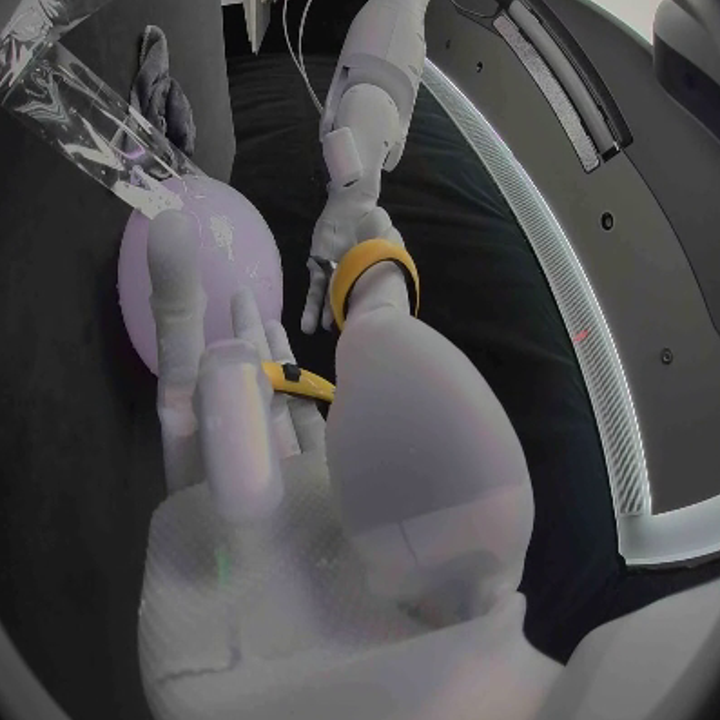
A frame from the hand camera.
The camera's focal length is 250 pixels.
Query: Give me the depth of the point at x=479, y=151.
Result: The scene depth at the point at x=479, y=151 is 144 cm.
Query: The point at x=443, y=160 vs the point at x=488, y=309: is the first one farther from the camera? True or false?
Result: true
Query: Estimate how far the point at x=254, y=75 lies from the point at x=408, y=162 in the physical scene.
Result: The distance separating the point at x=408, y=162 and the point at x=254, y=75 is roughly 146 cm.
Query: Tell me how far into the scene the point at x=543, y=481 sits, measured from the camera.
Result: The point at x=543, y=481 lies at roughly 86 cm from the camera.
Query: Would you say the point at x=419, y=225 or the point at x=254, y=75 is farther from the camera?
Result: Checking the point at x=419, y=225 against the point at x=254, y=75, the farther from the camera turns out to be the point at x=254, y=75.
Query: How far is the point at x=408, y=162 from me, looking through this camera?
Result: The depth of the point at x=408, y=162 is 123 cm.
